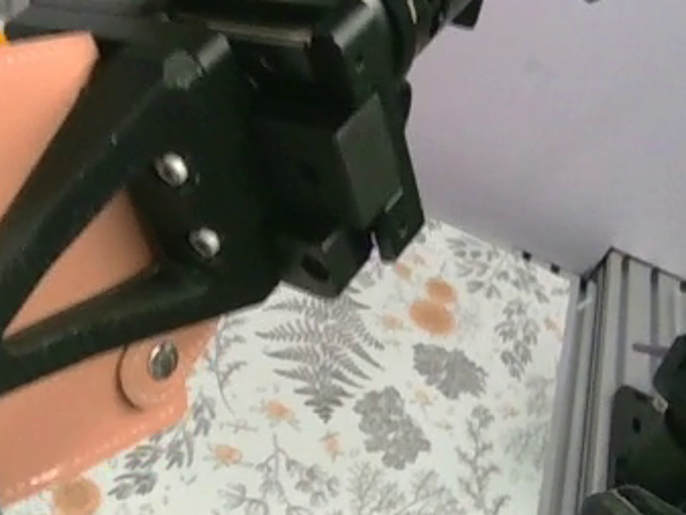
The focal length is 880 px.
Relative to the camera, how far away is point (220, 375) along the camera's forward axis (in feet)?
2.06

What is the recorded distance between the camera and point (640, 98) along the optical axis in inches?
33.64

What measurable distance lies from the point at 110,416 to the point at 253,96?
0.08 metres

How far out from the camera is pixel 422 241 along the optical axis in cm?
84.4

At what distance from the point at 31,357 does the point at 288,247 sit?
6.1 cm

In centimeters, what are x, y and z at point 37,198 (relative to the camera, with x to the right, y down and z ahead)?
(-6.0, -1.1, 16.6)

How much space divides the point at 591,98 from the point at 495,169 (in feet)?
0.38

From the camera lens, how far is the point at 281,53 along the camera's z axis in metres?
0.17

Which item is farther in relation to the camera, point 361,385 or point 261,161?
point 361,385

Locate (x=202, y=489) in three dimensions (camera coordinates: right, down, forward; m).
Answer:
(-0.089, 0.145, 0.550)

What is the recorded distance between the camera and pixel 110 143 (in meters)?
0.17

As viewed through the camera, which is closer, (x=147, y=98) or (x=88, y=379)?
(x=147, y=98)

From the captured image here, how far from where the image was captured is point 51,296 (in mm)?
178

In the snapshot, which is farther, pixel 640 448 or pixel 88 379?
pixel 640 448

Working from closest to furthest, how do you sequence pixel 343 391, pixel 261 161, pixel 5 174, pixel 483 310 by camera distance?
pixel 5 174 < pixel 261 161 < pixel 343 391 < pixel 483 310

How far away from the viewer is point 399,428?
0.65 m

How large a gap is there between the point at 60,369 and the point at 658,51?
759 mm

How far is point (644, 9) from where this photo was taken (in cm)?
81.2

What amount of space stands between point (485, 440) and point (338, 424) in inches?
4.48

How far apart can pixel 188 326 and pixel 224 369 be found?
444 millimetres

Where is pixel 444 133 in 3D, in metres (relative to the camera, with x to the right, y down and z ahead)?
(0.099, -0.127, 0.919)

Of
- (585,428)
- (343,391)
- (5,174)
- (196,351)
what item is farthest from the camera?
(585,428)

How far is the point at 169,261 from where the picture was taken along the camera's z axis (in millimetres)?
197
